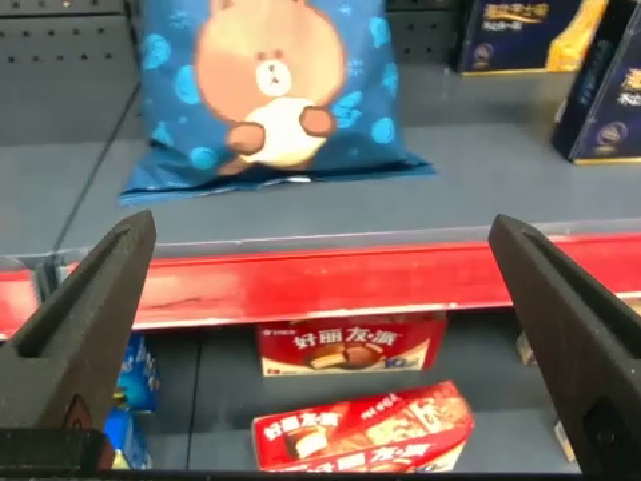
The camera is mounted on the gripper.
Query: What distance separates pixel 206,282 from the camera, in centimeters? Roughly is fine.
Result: Approximately 24 cm.
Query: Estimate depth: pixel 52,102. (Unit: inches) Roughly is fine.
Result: Approximately 15 in.
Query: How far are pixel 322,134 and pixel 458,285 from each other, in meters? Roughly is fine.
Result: Approximately 0.12 m.
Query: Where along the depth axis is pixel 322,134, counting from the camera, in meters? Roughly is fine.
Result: Approximately 0.26 m.
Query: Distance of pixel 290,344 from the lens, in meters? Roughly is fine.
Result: Approximately 0.61 m.
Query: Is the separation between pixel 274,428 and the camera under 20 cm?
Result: No.
